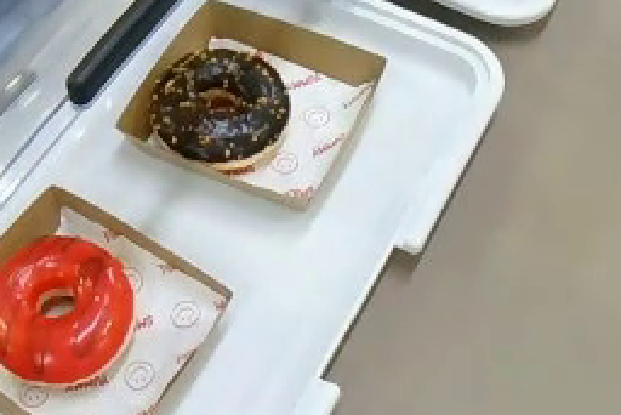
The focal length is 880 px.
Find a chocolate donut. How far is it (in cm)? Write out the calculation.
Location: (219, 105)
Endpoints: (159, 83), (284, 129)
Size in pixels = sqrt((284 - 159)^2 + (129 - 83)^2) = 133 px
True size ≈ 8.9 cm
Distance = focal length * true size / size in pixels = 880 * 8.9 / 133 = 58.9 cm
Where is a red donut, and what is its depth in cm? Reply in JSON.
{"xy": [59, 309], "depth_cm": 49.2}
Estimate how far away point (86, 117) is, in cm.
58.7
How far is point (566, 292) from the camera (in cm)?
55.1
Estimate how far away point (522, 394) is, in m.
0.51
